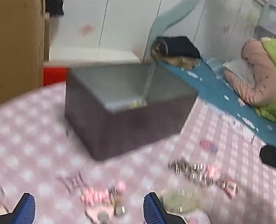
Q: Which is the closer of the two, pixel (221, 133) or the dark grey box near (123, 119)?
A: Going with the dark grey box near (123, 119).
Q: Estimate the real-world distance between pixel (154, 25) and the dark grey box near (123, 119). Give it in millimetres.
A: ~1505 mm
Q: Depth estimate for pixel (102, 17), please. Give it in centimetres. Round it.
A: The camera is 137 cm from pixel (102, 17).
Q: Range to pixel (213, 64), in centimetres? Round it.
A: I'd say 172 cm.
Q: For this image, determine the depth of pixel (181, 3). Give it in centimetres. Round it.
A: I'd estimate 145 cm.
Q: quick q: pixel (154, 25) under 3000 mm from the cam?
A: Yes
